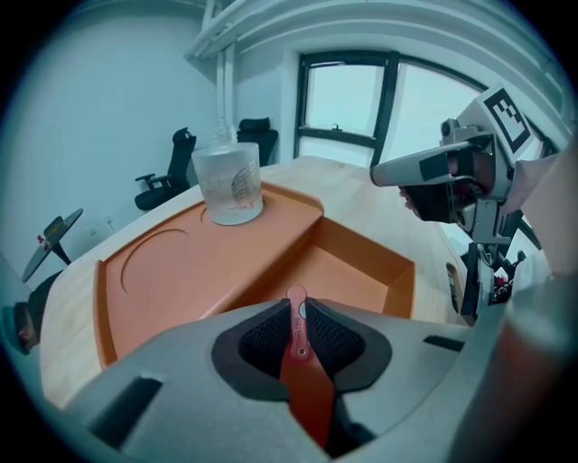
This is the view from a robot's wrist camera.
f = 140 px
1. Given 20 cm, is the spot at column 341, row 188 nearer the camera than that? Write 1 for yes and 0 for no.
0
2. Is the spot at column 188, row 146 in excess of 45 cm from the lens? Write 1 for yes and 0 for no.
1
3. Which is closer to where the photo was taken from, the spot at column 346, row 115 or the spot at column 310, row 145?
Closer: the spot at column 346, row 115
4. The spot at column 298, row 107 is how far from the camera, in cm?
It's roughly 117.2 cm from the lens.
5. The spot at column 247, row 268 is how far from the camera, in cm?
I'd estimate 9.8 cm.
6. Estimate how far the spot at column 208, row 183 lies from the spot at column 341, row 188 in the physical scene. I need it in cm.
Somewhere around 40.9 cm.
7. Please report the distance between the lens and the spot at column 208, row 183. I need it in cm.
Somewhere near 10.5 cm.
